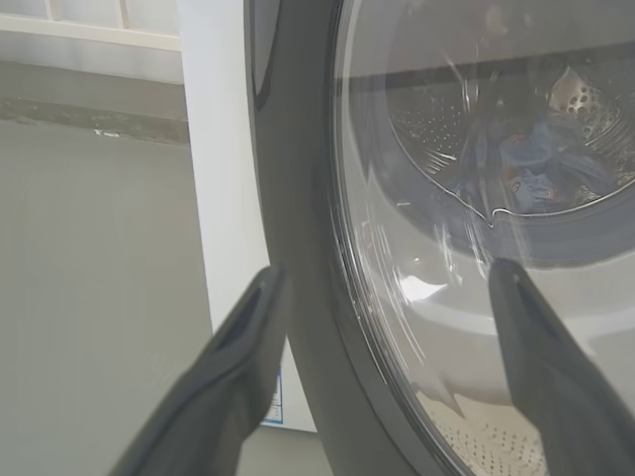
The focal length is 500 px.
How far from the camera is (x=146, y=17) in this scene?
1.088 meters

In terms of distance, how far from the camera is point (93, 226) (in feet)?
3.162

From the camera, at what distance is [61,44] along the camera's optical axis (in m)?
1.226

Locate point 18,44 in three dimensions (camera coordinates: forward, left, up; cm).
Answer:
(124.7, 70.2, 45.8)

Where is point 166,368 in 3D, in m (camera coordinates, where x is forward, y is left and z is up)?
(0.720, 0.196, -0.171)

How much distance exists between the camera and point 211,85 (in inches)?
15.34

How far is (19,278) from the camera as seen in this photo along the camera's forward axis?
2.827ft

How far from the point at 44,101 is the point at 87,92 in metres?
0.087

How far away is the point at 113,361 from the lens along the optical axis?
734 millimetres

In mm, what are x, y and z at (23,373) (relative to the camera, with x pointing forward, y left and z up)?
(719, 372, -172)

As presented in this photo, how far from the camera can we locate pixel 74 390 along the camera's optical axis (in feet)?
2.282

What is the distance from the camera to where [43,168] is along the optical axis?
1109 millimetres

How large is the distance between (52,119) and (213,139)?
0.973 meters

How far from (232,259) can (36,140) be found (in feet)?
3.003

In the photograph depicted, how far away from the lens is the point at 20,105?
3.913 ft

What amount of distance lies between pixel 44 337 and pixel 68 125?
0.663 m
